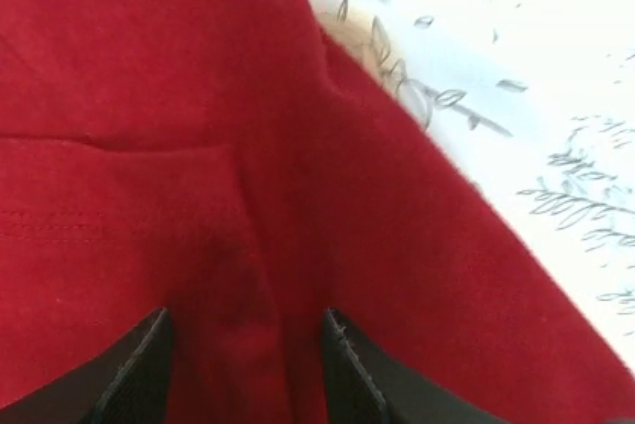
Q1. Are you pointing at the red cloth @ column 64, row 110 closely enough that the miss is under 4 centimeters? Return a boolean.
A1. False

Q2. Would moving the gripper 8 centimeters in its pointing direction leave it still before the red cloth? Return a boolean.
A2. False

